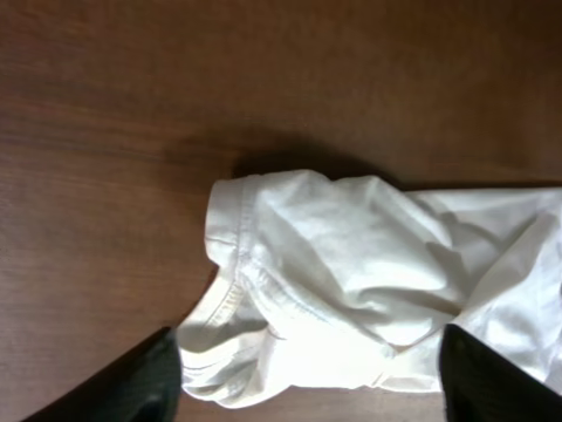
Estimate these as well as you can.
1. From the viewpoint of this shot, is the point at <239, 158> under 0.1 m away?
no
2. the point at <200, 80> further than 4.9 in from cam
yes
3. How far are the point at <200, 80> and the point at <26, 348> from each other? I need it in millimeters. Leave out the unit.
181
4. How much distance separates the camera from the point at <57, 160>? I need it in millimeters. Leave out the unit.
199
